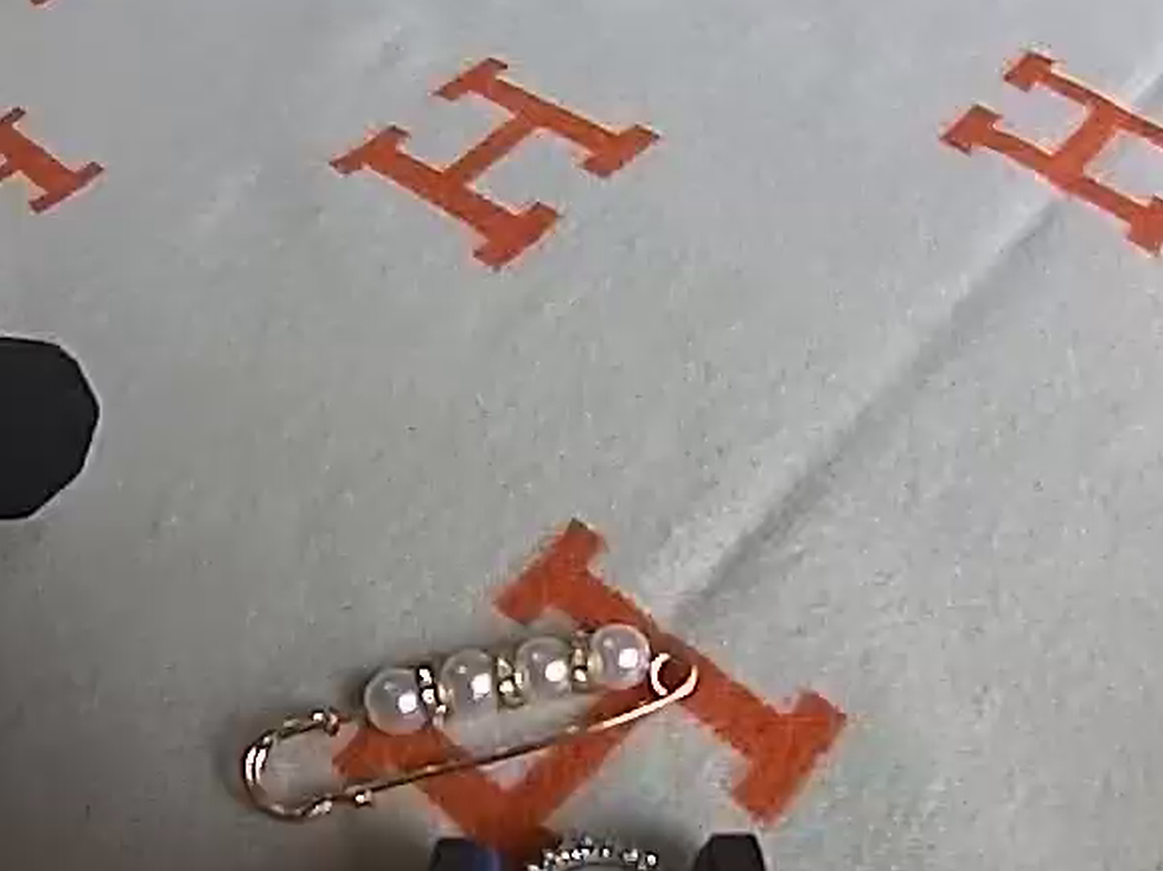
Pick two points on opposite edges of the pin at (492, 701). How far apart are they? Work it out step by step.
True size ≈ 5.3 cm
Edge pixels: (243, 773), (668, 651)
Size in the image = √((668 - 243)² + (773 - 651)²) = 442 px
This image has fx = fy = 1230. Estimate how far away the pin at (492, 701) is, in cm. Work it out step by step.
Depth = focal length · true size / size in the image = 1230 · 5.3 / 442 = 14.7 cm
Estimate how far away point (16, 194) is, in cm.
21.6
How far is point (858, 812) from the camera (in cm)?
13.5
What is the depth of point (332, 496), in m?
0.166
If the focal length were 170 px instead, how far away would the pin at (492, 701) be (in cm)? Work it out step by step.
Depth = focal length · true size / size in the image = 170 · 5.3 / 442 = 2.0 cm
